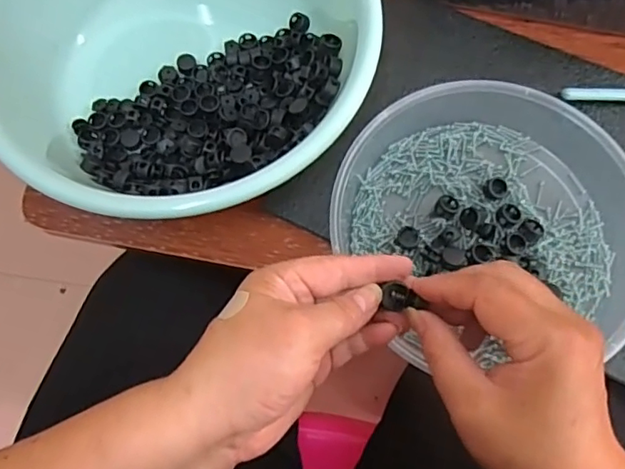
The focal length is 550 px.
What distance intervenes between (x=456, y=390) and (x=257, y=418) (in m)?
0.094

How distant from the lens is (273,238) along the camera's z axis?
430mm

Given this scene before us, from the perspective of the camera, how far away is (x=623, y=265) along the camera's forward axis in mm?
415

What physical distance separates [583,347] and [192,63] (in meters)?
0.397

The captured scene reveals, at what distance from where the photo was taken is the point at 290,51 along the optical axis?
1.592 feet

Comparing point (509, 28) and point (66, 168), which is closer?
point (66, 168)

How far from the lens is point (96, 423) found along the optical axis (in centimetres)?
26.2

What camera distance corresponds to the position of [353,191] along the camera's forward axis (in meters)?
0.444

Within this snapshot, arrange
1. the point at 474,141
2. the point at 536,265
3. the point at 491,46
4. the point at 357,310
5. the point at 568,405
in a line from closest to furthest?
the point at 568,405, the point at 357,310, the point at 536,265, the point at 474,141, the point at 491,46

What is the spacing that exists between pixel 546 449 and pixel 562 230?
232 mm

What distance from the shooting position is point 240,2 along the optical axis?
49.0 cm

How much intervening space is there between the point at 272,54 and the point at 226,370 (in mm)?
319

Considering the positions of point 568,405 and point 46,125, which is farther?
point 46,125

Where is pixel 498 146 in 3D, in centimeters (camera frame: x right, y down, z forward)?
(15.5, -7.4, 46.0)

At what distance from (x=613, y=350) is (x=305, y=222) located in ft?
0.770

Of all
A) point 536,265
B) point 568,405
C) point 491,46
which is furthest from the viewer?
point 491,46

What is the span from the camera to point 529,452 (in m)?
0.249

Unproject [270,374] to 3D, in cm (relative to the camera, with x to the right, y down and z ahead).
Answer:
(-1.9, 6.4, 25.8)

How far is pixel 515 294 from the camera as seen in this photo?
25.7cm

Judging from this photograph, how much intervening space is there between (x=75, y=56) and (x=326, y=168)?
24.6cm

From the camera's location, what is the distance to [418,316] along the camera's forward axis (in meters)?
0.291

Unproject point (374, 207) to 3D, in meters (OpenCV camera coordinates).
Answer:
(0.050, -0.022, 0.441)

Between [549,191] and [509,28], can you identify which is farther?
[509,28]
